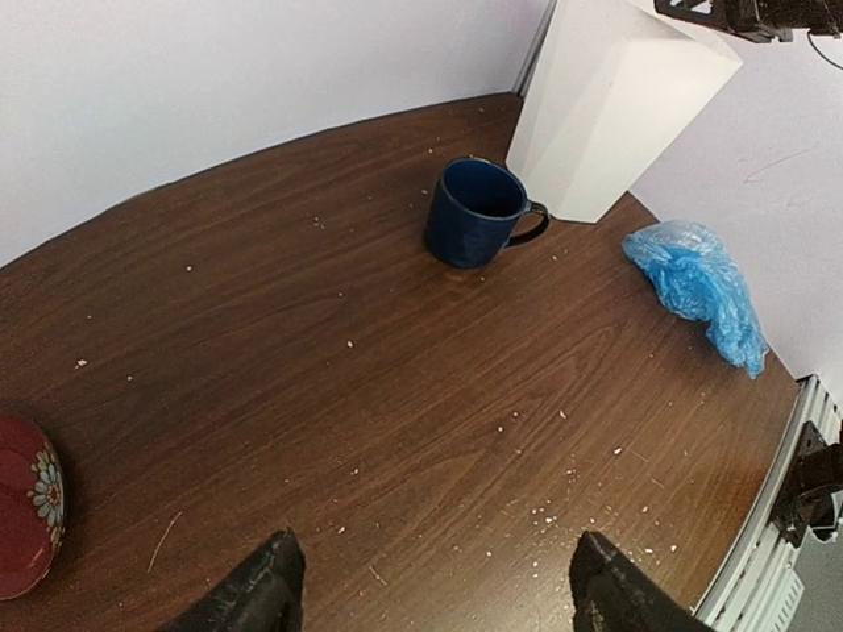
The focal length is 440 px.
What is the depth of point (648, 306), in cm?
51.1
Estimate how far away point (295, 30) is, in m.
0.40
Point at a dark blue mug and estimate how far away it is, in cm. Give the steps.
Position in the image: (481, 200)
Opposite edges: (435, 256), (517, 178)
Size in pixels = √((517 − 435)² + (256 − 178)²) = 113 px
Real size ≈ 11.8 cm
Distance = focal length × real size / size in pixels = 440 × 11.8 / 113 = 45.9 cm
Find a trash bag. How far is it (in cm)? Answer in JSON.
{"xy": [692, 270], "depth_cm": 46.9}
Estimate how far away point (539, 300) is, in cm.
46.7
